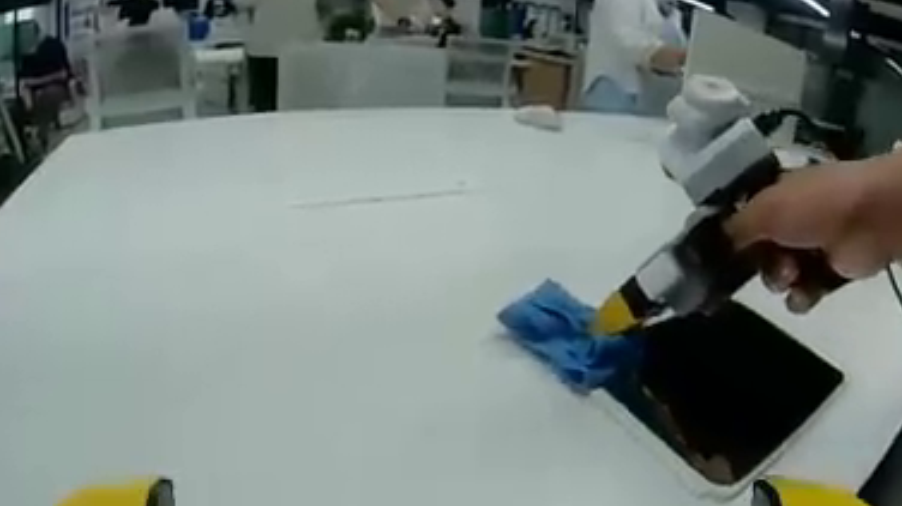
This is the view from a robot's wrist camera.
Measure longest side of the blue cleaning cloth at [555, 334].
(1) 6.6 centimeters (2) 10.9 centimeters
(2)
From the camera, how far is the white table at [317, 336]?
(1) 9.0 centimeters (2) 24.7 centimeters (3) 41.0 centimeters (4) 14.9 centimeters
(3)
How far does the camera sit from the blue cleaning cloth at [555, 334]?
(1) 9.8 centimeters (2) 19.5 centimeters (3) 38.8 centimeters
(3)
